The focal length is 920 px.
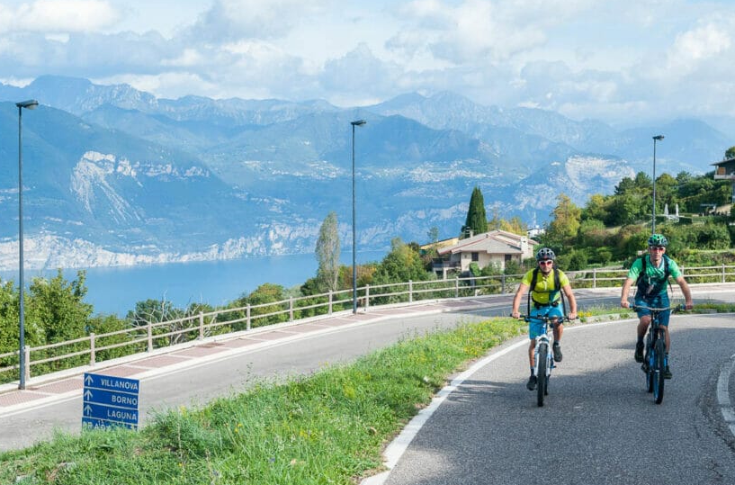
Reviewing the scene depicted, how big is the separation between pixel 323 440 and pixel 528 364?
23.6 feet

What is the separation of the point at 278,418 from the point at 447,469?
7.57 ft

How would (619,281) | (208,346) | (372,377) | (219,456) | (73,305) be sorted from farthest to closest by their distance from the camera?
(73,305) > (619,281) > (208,346) > (372,377) > (219,456)

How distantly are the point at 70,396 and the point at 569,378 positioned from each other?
13505 millimetres

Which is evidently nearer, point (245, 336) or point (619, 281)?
point (245, 336)

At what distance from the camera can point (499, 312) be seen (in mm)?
33440

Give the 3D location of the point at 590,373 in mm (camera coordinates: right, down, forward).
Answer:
(3199, 1885, 13009)

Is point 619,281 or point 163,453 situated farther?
point 619,281

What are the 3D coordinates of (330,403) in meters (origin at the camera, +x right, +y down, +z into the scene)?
(-0.39, 1.71, 9.76)

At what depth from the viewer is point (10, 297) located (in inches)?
2070

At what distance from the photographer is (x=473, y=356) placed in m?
15.5

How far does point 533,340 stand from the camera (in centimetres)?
1069

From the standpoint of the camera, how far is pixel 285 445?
747 centimetres

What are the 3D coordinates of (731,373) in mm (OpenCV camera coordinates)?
(5098, 1839, 12604)

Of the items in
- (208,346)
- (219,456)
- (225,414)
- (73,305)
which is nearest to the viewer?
(219,456)

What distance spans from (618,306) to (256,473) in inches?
1011

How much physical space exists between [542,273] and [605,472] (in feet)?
13.5

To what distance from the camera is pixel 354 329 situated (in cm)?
2977

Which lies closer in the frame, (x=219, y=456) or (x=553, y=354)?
(x=219, y=456)

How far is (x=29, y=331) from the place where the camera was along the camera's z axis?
50.1m

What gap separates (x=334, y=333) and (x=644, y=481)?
22.7 m

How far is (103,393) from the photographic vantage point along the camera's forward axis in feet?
39.8

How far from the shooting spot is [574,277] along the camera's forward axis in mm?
46000
